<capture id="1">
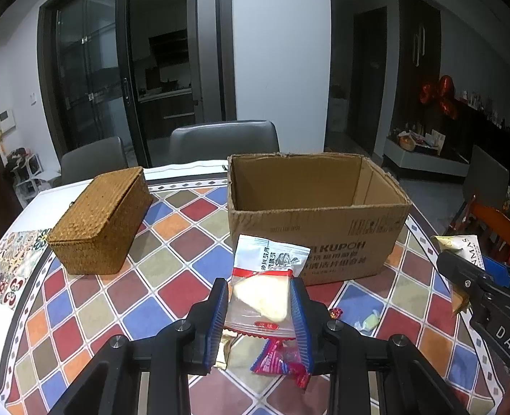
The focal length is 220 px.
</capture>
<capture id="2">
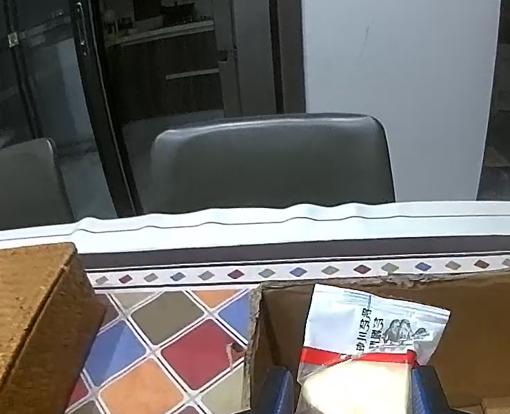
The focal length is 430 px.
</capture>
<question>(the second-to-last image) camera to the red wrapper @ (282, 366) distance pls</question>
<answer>Around 19.4 centimeters.</answer>
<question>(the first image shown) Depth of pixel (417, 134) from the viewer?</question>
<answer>Around 182.5 centimeters.</answer>
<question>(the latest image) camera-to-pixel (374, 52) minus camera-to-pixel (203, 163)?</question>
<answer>Around 52.5 centimeters.</answer>
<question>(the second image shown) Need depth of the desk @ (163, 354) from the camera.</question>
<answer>Around 39.7 centimeters.</answer>
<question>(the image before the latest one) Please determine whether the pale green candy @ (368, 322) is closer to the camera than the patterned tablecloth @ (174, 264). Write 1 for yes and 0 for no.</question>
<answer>1</answer>
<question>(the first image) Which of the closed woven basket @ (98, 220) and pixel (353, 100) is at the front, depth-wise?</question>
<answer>The closed woven basket @ (98, 220).</answer>
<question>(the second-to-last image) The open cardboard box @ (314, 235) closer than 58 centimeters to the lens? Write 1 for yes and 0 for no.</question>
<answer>1</answer>
